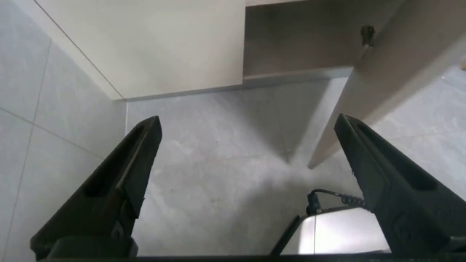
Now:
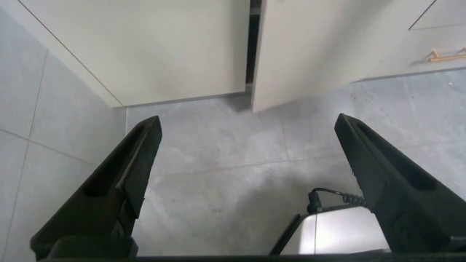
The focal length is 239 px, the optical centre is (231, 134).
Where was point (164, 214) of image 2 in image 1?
[164, 204]
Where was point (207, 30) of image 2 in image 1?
[205, 21]
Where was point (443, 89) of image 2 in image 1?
[435, 82]
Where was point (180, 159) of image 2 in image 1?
[179, 151]
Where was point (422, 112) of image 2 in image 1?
[416, 105]
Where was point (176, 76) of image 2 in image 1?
[175, 67]
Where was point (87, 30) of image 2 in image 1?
[90, 20]
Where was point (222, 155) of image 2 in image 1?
[220, 147]
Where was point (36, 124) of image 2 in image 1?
[40, 110]
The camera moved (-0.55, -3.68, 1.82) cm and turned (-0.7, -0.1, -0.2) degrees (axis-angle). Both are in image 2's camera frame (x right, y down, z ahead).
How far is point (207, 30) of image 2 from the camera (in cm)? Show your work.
In image 1: (205, 21)
Lens distortion: small
Without the rotation = (205, 21) rotated by (0.7, 0.1, 0.2) degrees = (206, 17)
Shift in y = 17 − 30 = -13 px
Pixels from centre = 17 − 134 = -117 px
Depth = (focal length × move down − pixels from centre × move ahead) / shift = (239 × (-3.68) − (-117) × 1.82) / (-13) = (-879.52 − (-212.94)) / (-13) = -666.58 / (-13) = 51.3 cm
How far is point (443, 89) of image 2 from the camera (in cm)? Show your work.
In image 1: (435, 82)
Lens distortion: small
Without the rotation = (435, 82) rotated by (0.7, 0.1, 0.2) degrees = (436, 80)
Shift in y = 80 − 89 = -9 px, too small to triangulate
Depth ≈ 88.1 cm
